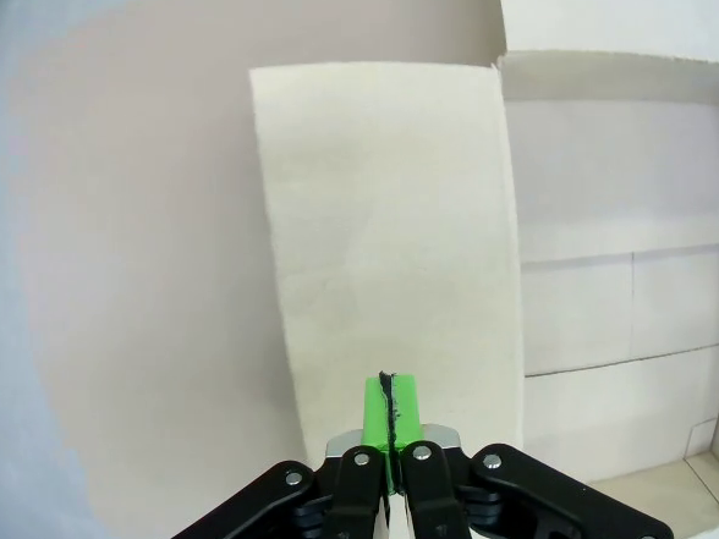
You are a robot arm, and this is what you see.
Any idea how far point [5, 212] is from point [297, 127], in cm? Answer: 40.7 cm
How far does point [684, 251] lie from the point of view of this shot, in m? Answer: 0.307 m
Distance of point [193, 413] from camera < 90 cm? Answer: yes
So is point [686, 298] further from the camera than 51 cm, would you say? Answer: no
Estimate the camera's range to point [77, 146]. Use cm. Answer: 34.9 cm
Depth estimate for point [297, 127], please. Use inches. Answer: 7.0 in
